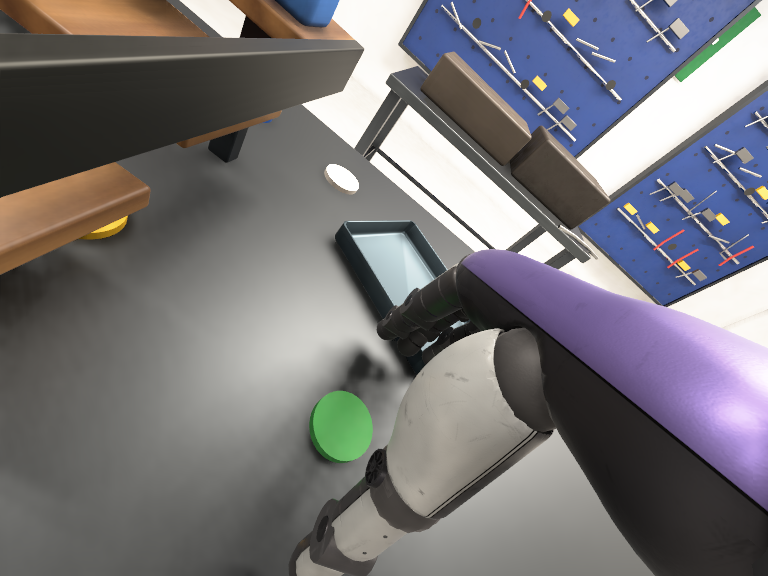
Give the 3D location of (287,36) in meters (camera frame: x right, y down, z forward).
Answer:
(-0.077, -0.202, 0.262)

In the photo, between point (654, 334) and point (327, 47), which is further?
point (327, 47)

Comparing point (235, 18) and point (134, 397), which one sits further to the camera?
point (235, 18)

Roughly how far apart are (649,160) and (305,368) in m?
3.976

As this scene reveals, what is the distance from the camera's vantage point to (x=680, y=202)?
3.040 metres

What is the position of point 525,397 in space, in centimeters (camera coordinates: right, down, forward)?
(4.9, 3.8, 11.3)

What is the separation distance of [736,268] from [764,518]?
471.3 cm

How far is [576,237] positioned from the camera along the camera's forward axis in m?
1.612

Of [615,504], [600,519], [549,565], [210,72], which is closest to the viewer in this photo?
[615,504]

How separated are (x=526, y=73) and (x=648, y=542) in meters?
3.546

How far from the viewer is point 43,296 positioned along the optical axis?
0.737 ft

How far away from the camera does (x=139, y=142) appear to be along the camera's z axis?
6.20 inches

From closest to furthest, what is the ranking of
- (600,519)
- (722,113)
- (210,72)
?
(210,72) < (600,519) < (722,113)

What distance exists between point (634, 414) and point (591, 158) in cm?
389.3

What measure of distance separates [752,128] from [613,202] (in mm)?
1022

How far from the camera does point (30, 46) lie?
102 millimetres

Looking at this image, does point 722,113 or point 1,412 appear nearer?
point 1,412

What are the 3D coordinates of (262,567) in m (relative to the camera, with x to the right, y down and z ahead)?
(-0.078, 0.180, 0.211)

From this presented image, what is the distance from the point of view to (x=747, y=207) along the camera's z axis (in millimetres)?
2948

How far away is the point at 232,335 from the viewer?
28.6 cm

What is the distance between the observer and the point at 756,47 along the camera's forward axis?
8.131 feet

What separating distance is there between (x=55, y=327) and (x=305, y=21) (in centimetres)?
29.5

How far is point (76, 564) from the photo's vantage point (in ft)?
0.556
